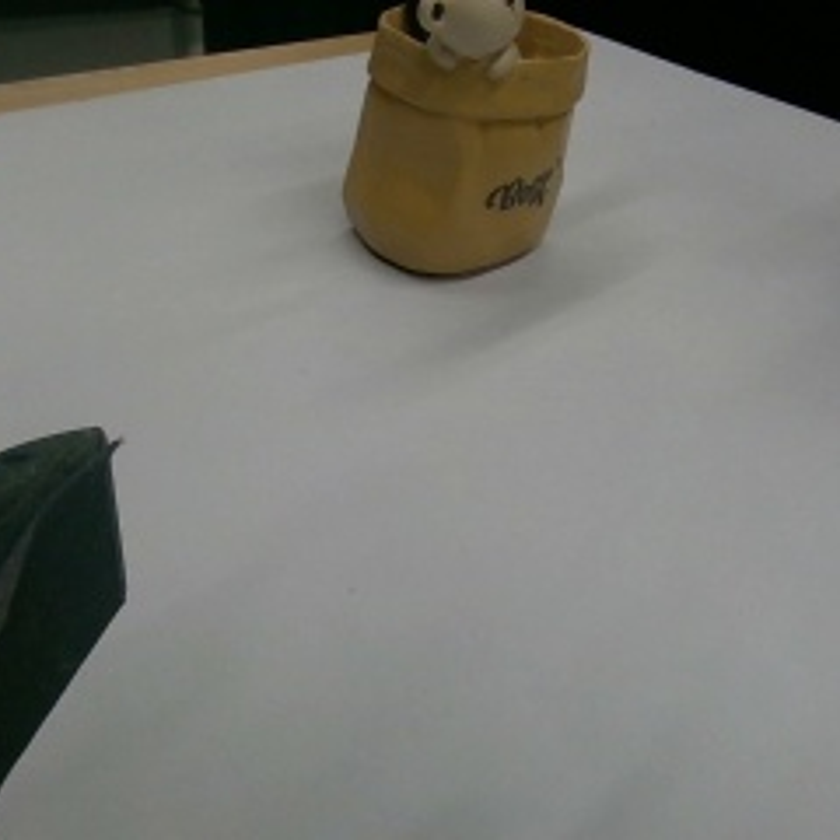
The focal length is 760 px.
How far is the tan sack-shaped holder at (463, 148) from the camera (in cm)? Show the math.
Physical span ≈ 7.3 cm
Edges: (436, 276), (477, 63)
Apparent span = sqrt((477 - 436)^2 + (276 - 63)^2) = 217 px
Distance from the camera = focal length * physical span / apparent span = 760 * 7.3 / 217 = 25.6 cm
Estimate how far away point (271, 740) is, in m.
0.146
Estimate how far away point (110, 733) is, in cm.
14.4
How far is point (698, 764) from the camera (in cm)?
15.2
